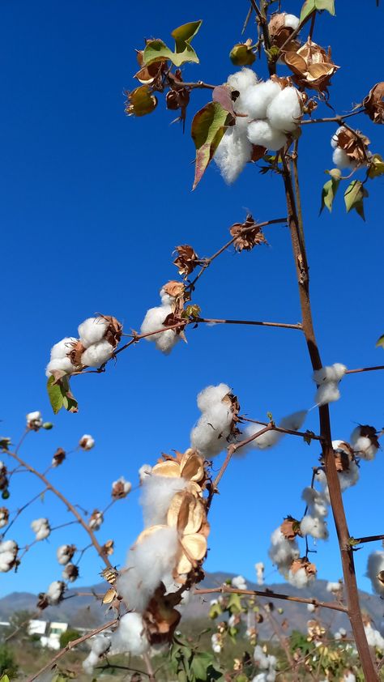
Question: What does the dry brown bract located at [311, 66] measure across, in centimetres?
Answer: Approximately 4.5 centimetres

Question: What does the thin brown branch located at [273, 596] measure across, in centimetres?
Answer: Approximately 0.5 centimetres

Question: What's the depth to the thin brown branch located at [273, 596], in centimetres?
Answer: Approximately 69.3 centimetres

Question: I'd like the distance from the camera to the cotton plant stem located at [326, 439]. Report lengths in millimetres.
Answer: Approximately 750 millimetres

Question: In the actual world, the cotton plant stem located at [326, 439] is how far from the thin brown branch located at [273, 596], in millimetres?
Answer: Approximately 144 millimetres

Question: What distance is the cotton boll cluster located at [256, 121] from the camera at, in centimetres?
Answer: Approximately 69.0 centimetres

